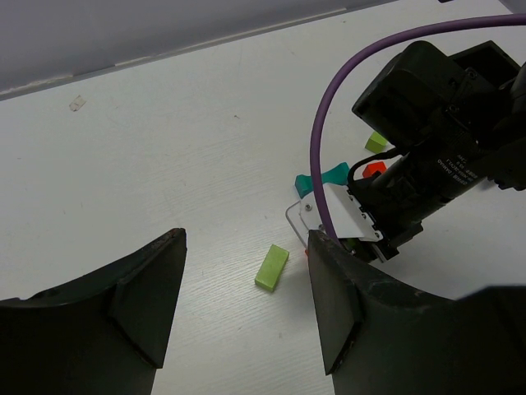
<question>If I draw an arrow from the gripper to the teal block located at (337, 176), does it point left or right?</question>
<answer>right</answer>
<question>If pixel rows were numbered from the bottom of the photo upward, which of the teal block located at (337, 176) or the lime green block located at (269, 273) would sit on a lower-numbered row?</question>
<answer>the lime green block</answer>
